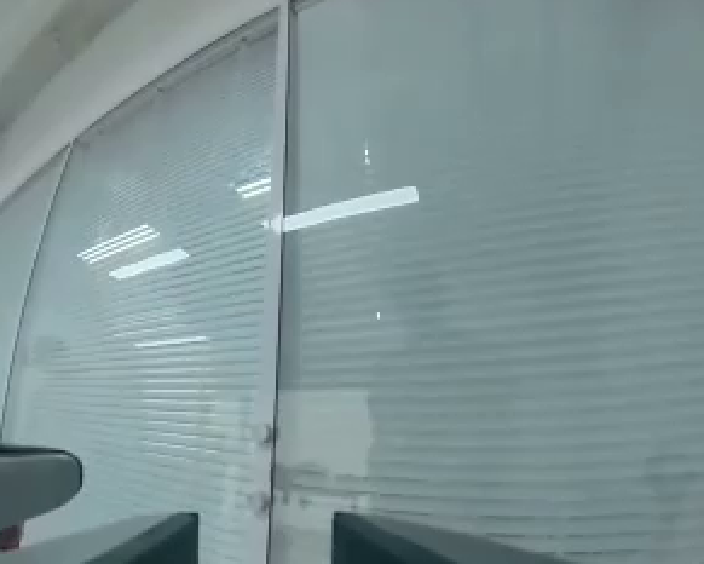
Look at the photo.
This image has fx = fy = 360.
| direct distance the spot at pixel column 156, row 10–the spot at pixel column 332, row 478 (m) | 2.250 |
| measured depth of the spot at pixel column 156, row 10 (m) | 1.545 |
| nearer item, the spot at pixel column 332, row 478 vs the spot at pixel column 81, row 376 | spot at pixel column 332, row 478 |
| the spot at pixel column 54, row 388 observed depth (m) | 0.780 |
